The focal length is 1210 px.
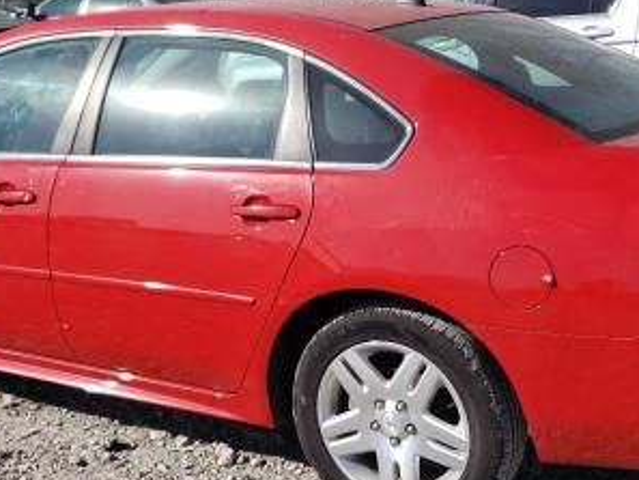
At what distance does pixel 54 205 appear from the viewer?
4090mm

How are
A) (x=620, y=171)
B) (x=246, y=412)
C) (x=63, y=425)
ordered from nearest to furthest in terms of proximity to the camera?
(x=620, y=171)
(x=246, y=412)
(x=63, y=425)

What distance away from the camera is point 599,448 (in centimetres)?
326

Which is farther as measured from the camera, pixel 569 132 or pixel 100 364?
pixel 100 364

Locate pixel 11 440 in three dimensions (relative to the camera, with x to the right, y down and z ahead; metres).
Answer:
(-1.14, 0.74, 4.44)

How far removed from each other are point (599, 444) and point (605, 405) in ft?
0.41

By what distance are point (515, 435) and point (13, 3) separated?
70.2 feet

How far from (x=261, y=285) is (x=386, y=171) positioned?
1.71 feet

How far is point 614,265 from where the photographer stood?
10.2 ft

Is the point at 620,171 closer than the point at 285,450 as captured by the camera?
Yes

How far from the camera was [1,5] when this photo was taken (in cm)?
2334

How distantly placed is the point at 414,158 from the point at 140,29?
1223mm

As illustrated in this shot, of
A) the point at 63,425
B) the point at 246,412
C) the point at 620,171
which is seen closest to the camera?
the point at 620,171

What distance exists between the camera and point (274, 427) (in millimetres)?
3841

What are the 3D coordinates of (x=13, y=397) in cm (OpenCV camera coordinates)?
(-124, 64, 486)

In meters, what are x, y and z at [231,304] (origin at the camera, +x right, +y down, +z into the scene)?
(-0.27, 0.20, 3.72)

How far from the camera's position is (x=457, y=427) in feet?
11.3

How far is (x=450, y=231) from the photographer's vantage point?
10.8 ft

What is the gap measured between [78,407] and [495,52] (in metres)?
2.15

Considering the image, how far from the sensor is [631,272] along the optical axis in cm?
309

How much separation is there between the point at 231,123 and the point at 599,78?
118 centimetres

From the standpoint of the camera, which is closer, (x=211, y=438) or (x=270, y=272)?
(x=270, y=272)

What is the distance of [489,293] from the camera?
3.25 meters
